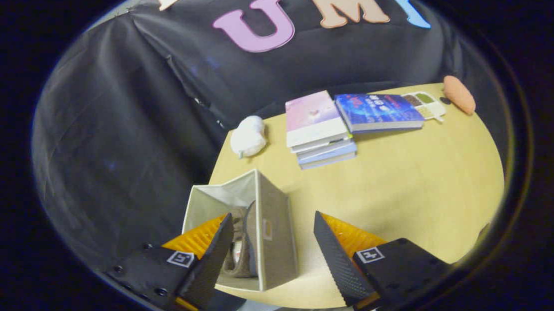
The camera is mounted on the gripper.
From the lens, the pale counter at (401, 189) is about 291 mm away.
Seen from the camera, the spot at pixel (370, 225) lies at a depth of 277 mm.
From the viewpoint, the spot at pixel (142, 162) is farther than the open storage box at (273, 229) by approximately 197 mm.
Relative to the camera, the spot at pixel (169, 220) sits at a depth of 504 mm.
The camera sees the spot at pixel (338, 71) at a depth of 593 mm.
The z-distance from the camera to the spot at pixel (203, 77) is 682 mm.
